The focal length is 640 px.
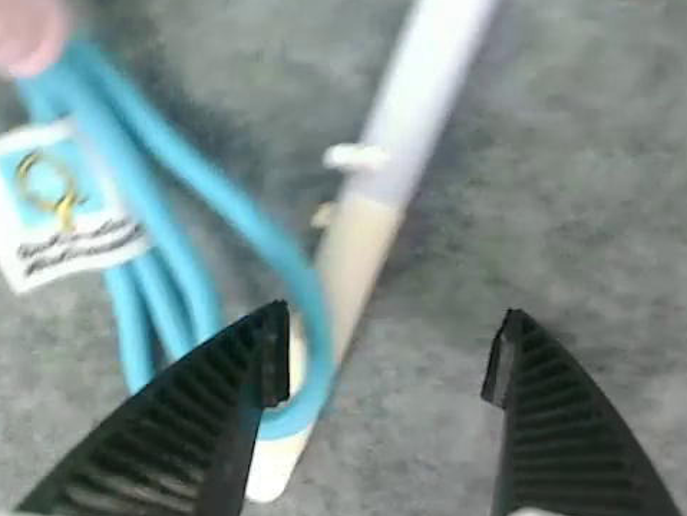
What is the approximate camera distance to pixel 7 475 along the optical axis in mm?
157

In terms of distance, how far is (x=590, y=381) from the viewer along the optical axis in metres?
0.106

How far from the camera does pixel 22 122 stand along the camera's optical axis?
128 millimetres

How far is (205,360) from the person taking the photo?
113mm

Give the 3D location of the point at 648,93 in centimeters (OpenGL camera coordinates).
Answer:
(5.8, 3.1, -12.3)

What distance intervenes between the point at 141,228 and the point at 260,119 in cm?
3.3

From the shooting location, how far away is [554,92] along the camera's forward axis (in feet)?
0.404

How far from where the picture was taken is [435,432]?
0.491 ft

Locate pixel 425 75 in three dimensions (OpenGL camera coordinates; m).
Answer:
(0.015, 0.034, -0.118)

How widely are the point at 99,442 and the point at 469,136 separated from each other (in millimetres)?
84

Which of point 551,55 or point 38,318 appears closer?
point 551,55

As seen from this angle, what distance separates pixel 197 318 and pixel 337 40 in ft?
0.207

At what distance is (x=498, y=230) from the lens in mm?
133

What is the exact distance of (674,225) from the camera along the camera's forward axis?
0.132 m

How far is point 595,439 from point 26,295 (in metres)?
0.116

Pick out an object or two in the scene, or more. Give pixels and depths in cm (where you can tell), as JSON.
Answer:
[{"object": "white pen", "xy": [438, 52], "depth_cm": 11.7}, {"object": "cord", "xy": [158, 252]}]
